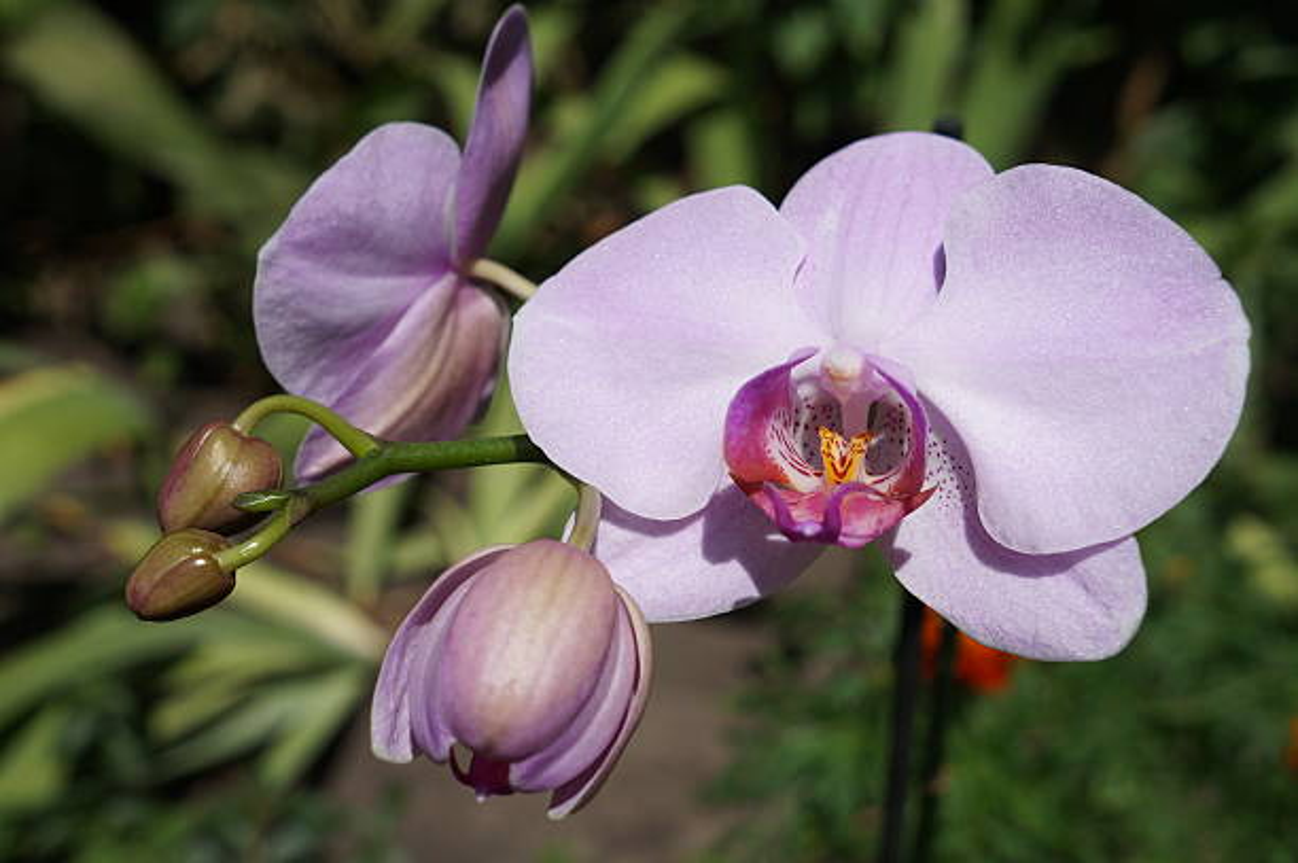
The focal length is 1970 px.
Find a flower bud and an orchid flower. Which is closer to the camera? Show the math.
Flower bud: pixel (518, 675), depth ≈ 23.5 cm
Orchid flower: pixel (891, 389), depth ≈ 26.2 cm
Depths: 23.5 < 26.2
Answer: flower bud
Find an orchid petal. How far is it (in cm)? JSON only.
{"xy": [1080, 357], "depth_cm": 25.1}
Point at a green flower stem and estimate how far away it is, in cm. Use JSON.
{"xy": [370, 476], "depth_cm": 25.0}
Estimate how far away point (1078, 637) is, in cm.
24.7
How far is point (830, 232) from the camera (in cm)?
26.1
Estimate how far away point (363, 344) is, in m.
0.28
